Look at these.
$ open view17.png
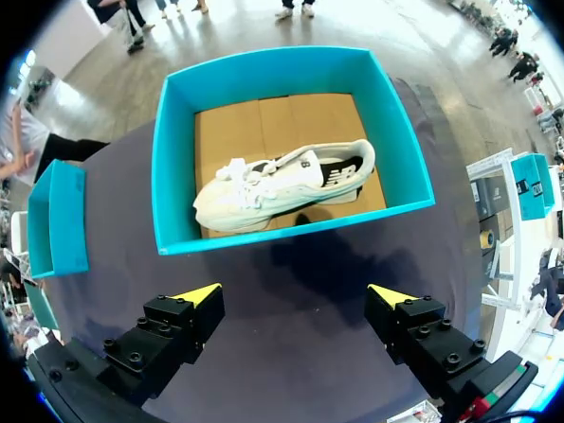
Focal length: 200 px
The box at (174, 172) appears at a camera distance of 27.7 cm.
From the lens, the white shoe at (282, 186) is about 25.1 cm away.
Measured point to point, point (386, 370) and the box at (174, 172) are 59.6 cm apart.
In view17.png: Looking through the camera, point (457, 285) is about 32.7 cm away.
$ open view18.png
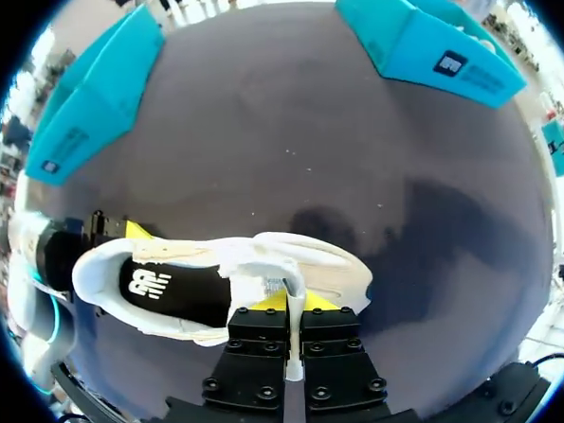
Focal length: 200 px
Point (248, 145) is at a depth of 22.4 cm.
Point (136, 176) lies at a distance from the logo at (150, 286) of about 16.1 cm.
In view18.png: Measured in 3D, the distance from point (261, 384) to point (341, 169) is 20.9 cm.
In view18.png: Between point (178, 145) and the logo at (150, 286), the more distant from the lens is point (178, 145).
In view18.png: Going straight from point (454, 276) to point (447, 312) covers 5.3 cm.
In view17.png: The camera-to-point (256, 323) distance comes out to 33.1 cm.
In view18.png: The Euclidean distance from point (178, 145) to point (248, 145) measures 10.1 cm.
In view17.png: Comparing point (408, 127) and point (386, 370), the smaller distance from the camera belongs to point (408, 127).
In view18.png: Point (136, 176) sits 23.3 cm from the camera.
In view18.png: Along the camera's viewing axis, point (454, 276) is 18.2 cm out.
